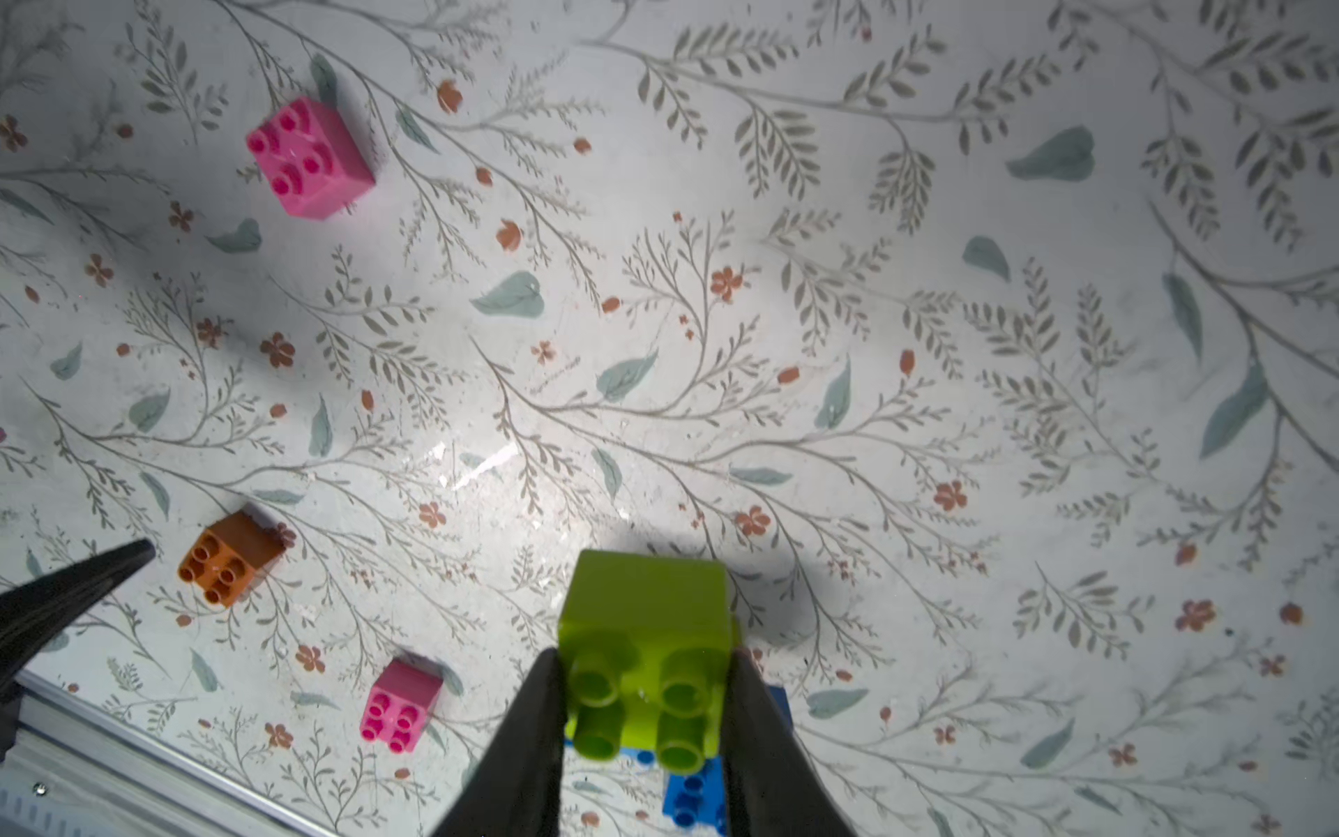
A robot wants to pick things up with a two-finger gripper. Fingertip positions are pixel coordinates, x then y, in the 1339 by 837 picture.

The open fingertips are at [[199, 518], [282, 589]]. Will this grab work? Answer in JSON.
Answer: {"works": true}

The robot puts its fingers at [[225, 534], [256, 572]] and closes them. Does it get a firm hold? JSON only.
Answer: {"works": false, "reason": "too_narrow"}

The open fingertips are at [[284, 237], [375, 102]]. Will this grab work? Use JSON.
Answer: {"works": true}

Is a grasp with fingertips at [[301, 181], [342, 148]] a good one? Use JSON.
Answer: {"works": false, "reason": "too_narrow"}

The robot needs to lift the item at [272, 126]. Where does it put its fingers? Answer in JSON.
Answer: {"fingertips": [[248, 103], [400, 222]]}

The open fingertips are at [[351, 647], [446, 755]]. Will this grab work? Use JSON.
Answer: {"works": true}

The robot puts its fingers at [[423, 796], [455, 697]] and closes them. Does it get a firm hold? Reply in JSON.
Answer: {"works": false, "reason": "slips"}

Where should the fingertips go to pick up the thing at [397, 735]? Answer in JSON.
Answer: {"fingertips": [[362, 677], [452, 719]]}

